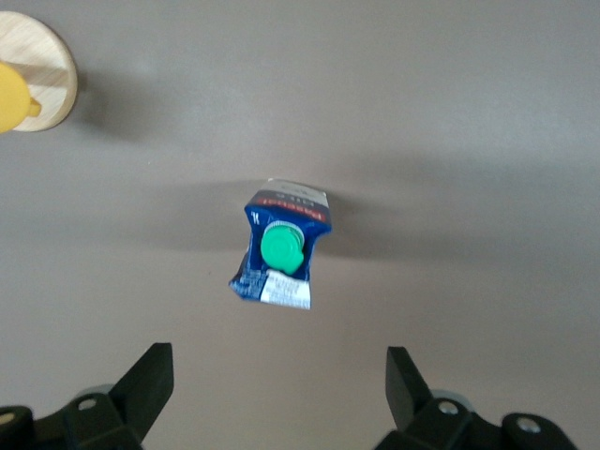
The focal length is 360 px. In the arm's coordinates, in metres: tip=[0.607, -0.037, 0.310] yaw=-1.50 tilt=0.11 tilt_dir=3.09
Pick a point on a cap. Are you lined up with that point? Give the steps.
Cap: at (282, 243)
Going straight down, the gripper lands at: (291, 280)
Offset right in the image ≈ -0.006 m
Offset up in the image ≈ 0.029 m
Image right, in the arm's axes = (cos(yaw), sin(yaw)) = (cos(-1.50), sin(-1.50)) = (0.071, -0.997)
Image up, in the arm's axes = (-sin(yaw), cos(yaw)) = (0.997, 0.071)
Move = offset right × image right + offset up × image up = -0.006 × (0.071, -0.997) + 0.029 × (0.997, 0.071) = (0.028, 0.008) m
Target = tip + move = (0.607, -0.037) + (0.028, 0.008) = (0.635, -0.029) m
Length of the move = √(0.028² + 0.008²) = 0.029 m
Lined up (within 0.02 m)? 0.029 ≥ 0.02, so no
